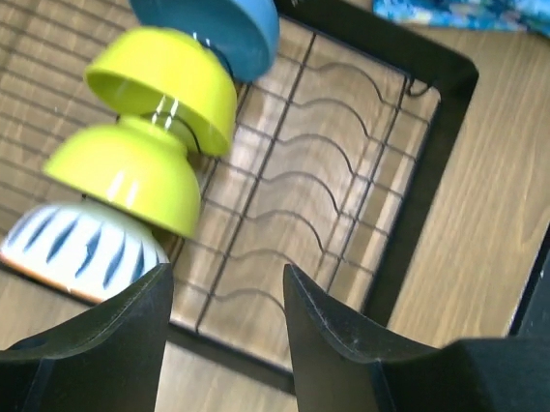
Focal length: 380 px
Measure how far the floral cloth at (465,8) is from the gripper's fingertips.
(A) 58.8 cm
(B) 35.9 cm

B

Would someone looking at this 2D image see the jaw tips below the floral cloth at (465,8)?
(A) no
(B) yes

B

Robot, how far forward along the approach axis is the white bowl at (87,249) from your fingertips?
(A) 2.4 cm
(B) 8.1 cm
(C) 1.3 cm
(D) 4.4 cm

D

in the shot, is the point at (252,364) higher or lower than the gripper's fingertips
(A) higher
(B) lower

B

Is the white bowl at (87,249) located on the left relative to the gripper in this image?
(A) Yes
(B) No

A

